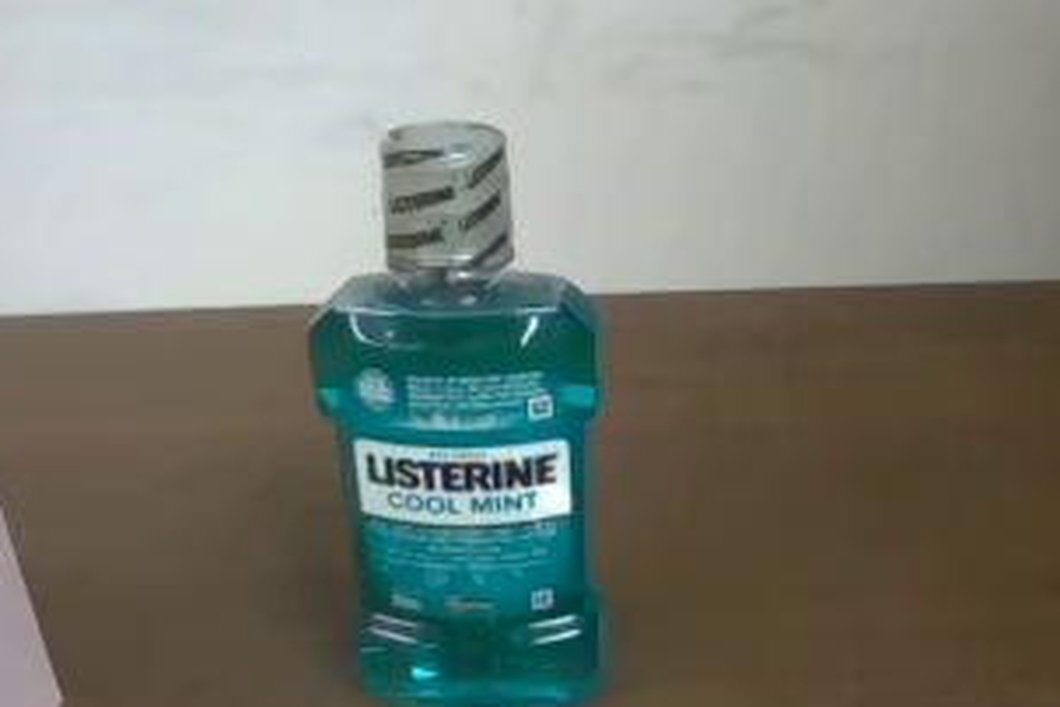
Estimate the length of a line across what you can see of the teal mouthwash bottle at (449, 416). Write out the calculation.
True size ~ 6.8 cm
Edges: (334, 418), (593, 414)
Size in the image = sqrt((593 - 334)**2 + (418 - 414)**2) = 259 px
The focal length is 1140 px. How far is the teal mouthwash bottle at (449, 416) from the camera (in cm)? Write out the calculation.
Depth = focal length * true size / size in the image = 1140 * 6.8 / 259 = 29.9 cm
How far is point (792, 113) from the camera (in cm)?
59.2
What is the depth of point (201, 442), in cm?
49.2
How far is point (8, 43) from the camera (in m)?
0.557
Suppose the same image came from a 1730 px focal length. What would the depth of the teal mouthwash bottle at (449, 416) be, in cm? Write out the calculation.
Depth = focal length * true size / size in the image = 1730 * 6.8 / 259 = 45.4 cm
